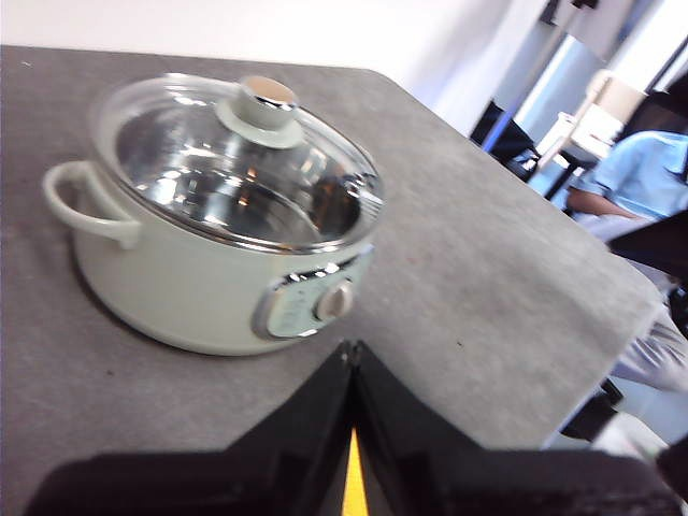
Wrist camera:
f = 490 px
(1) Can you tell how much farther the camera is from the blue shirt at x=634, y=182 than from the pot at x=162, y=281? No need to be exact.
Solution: Around 1.23 metres
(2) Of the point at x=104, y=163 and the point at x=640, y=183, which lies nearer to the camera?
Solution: The point at x=104, y=163
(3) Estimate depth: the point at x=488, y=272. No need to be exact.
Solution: Around 0.68 metres
